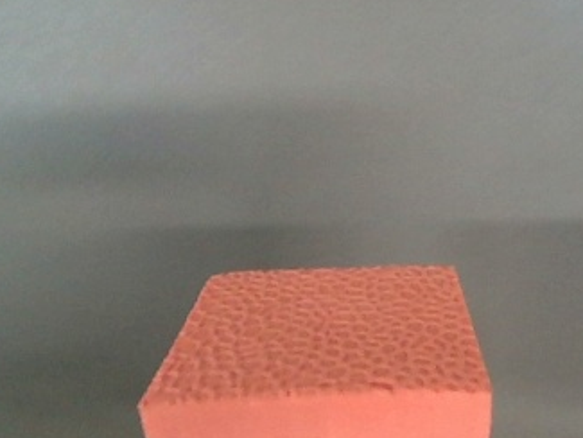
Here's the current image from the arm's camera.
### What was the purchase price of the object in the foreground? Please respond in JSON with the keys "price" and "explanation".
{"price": null, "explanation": "The purchase price cannot be determined from the photo."}

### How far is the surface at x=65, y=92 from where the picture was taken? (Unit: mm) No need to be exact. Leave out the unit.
280

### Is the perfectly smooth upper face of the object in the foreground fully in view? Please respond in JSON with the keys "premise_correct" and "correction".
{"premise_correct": false, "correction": "The upper face is in view, but it is not smooth; it is covered with an irregular, pebbled pattern."}

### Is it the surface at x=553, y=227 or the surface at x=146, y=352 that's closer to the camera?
surface at x=553, y=227

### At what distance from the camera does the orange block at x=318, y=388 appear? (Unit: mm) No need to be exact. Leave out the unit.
123

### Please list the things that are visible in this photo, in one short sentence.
A coral-orange block with a textured top is visible against a plain grey background.

